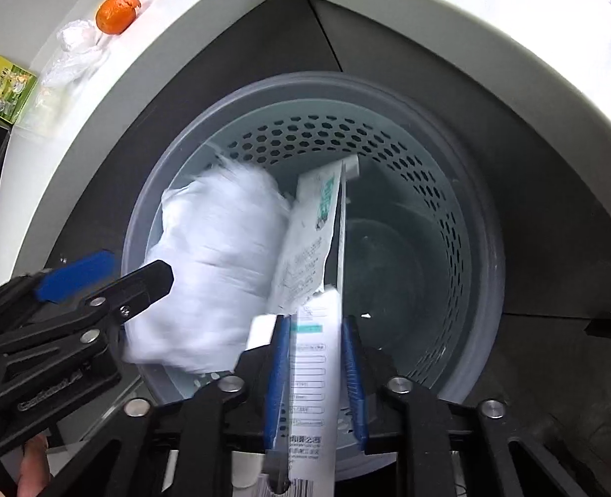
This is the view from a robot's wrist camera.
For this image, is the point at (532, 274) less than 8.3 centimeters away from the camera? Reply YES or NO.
NO
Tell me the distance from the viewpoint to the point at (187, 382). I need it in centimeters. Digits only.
20.1
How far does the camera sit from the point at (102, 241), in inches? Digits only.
10.8
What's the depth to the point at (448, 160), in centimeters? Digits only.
14.3
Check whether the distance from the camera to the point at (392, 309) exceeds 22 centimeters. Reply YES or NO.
YES
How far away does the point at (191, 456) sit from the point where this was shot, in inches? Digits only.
2.0
